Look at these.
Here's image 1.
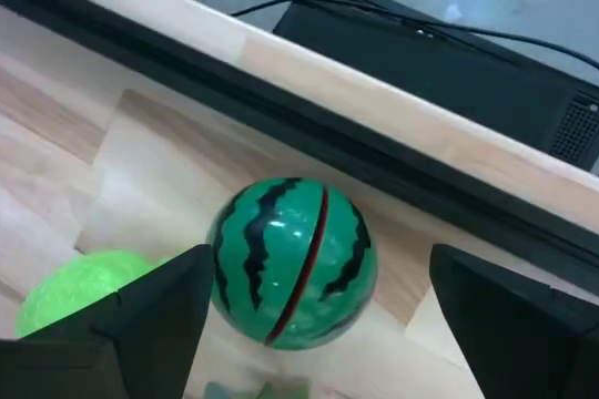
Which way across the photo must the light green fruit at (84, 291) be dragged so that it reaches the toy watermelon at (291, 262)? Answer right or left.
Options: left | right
right
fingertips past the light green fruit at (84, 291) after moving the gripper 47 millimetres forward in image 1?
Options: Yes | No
Yes
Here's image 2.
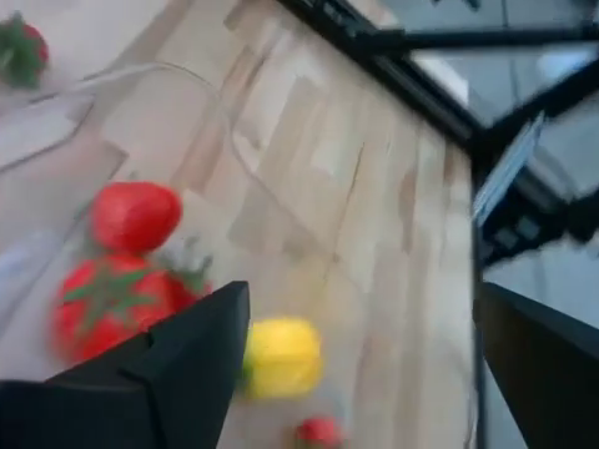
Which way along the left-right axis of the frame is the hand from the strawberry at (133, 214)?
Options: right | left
right
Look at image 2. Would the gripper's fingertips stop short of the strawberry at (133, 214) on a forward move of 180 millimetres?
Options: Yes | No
No
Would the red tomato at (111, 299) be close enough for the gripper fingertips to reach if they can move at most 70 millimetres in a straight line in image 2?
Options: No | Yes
No
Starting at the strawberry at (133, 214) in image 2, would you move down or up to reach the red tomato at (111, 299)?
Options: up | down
down
